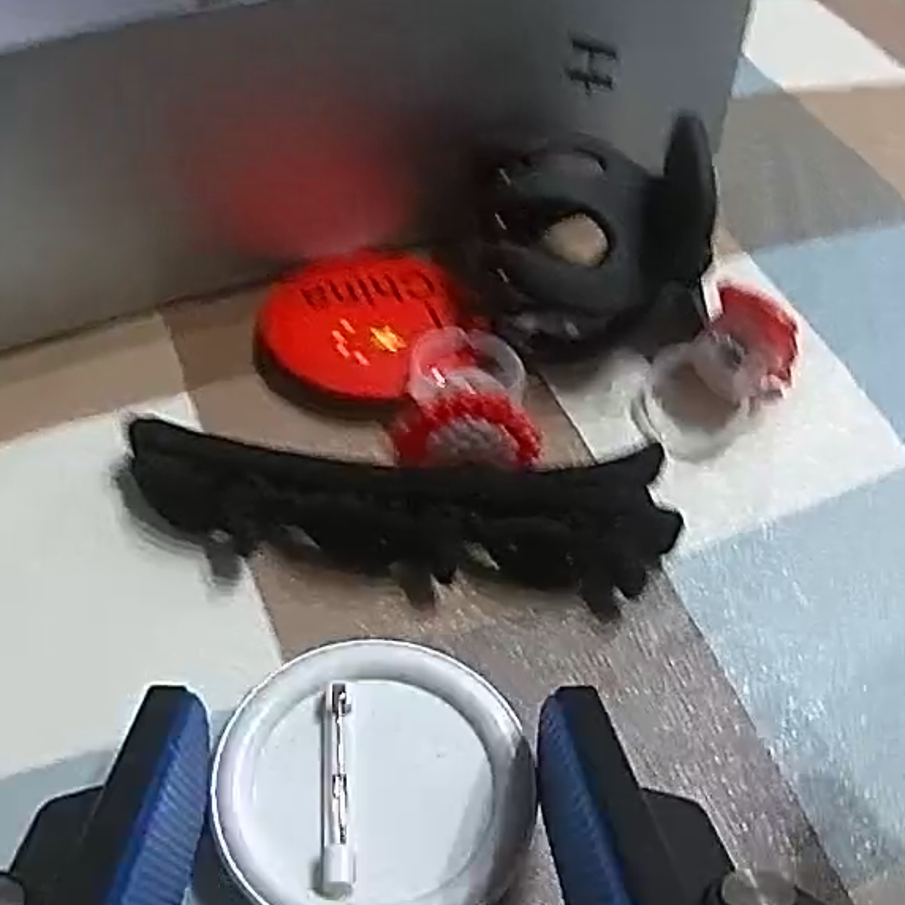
Trimming the image from the bottom edge upward, which of the red round disc near (339, 326) or the small white round disc near (435, 747) stays visible longer? the red round disc
Plotting raw top-origin pixel (x, y) centers on a standard y-up chart, which point sits nearer the chart's top, the red round disc near (339, 326) or the small white round disc near (435, 747)? the small white round disc
